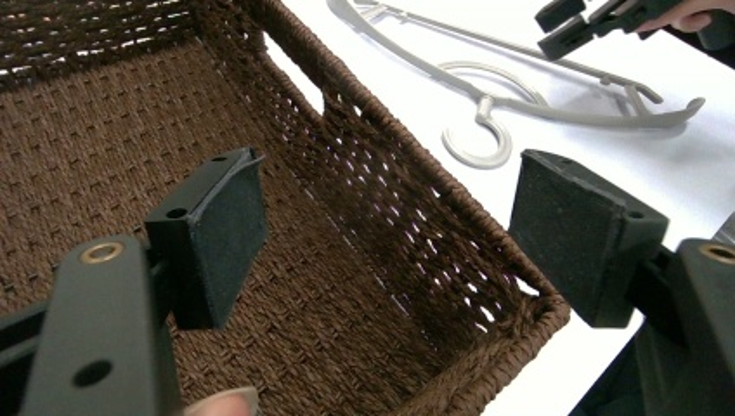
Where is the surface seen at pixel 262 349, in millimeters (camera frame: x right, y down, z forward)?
(-61, 81, 217)

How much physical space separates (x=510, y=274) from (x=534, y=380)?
128 millimetres

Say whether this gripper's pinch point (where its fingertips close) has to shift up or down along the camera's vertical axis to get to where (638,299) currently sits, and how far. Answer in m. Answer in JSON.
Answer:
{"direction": "down", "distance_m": 0.024}

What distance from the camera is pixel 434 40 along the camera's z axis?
1.359ft

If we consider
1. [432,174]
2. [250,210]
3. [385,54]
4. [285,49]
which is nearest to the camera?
[250,210]

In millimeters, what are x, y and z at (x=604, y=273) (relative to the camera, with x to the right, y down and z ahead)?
(51, 14, 80)

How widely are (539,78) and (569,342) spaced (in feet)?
0.925

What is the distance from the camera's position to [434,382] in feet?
0.614

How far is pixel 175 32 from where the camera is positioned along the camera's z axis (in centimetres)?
34.3

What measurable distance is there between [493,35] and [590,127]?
0.508 ft

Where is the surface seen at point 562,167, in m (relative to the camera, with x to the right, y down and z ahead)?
(0.051, -0.011, 0.098)

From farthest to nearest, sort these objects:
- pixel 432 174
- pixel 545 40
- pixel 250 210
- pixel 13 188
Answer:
pixel 545 40 → pixel 13 188 → pixel 432 174 → pixel 250 210

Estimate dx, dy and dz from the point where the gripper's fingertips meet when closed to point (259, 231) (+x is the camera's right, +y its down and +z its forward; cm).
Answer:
(-3.7, 1.1, 0.3)

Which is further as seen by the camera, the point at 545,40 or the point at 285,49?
the point at 545,40

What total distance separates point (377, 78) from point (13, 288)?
1.024ft

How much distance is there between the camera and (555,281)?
3.77 inches

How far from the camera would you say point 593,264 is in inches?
3.26

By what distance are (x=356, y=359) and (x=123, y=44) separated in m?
0.327

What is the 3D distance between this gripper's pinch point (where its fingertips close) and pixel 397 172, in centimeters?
7.2

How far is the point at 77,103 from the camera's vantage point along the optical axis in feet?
0.954

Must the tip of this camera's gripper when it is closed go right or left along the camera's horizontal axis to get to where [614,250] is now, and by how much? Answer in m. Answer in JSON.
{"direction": "right", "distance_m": 0.047}

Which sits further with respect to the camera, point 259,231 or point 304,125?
point 304,125

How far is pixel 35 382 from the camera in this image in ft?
0.158

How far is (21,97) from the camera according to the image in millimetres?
286

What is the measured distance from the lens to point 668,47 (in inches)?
19.09

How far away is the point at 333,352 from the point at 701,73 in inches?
21.81

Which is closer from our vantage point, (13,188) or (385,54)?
(13,188)
